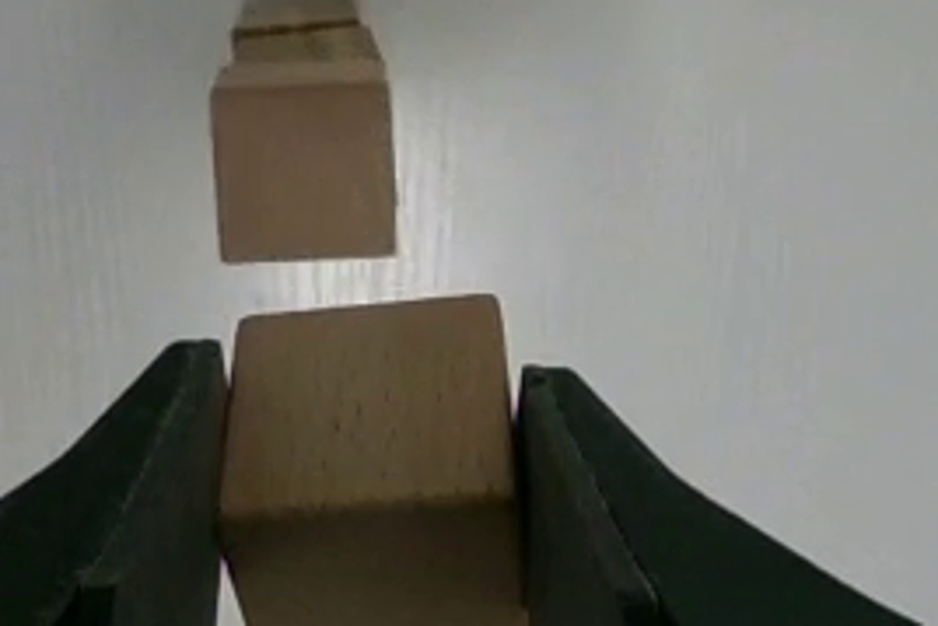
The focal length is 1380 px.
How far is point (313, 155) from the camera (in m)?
0.199
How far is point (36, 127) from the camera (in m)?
0.373
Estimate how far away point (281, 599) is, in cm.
14.0
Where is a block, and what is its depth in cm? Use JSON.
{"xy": [372, 526], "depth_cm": 13.5}
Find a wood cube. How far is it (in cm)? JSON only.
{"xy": [302, 99], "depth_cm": 19.9}
